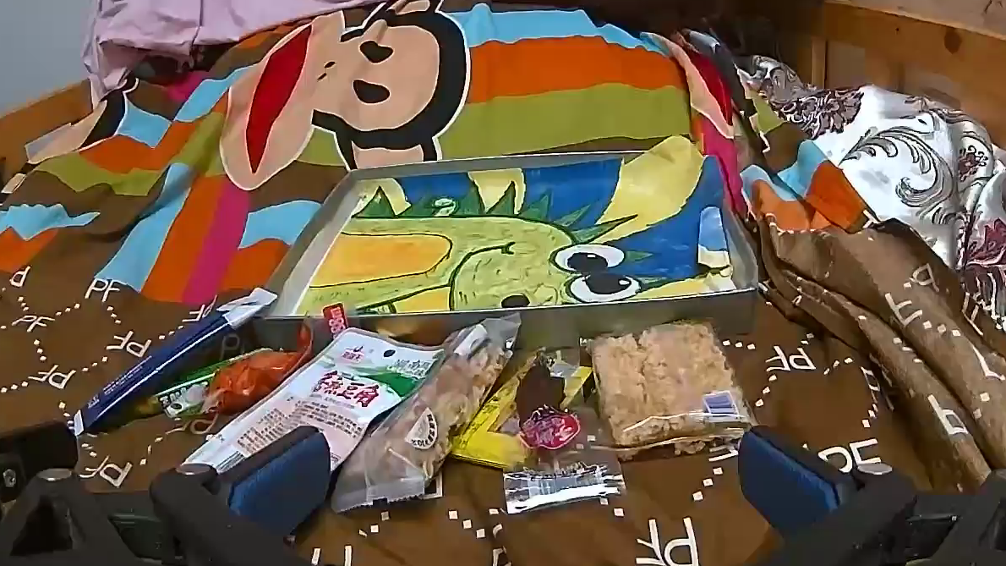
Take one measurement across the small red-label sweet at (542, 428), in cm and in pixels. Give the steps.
Physical size ≈ 2.9 cm
Endpoints: (521, 423), (575, 436)
Apparent size = √((575 − 521)² + (436 − 423)²) = 56 px
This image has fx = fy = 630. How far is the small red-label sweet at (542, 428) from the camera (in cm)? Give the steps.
Distance from the camera = focal length × physical size / apparent size = 630 × 2.9 / 56 = 32.6 cm
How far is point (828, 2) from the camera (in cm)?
70.0
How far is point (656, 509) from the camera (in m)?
0.269
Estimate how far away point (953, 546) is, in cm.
6.1
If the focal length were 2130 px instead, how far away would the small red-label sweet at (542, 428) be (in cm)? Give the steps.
Distance from the camera = focal length × physical size / apparent size = 2130 × 2.9 / 56 = 110.3 cm
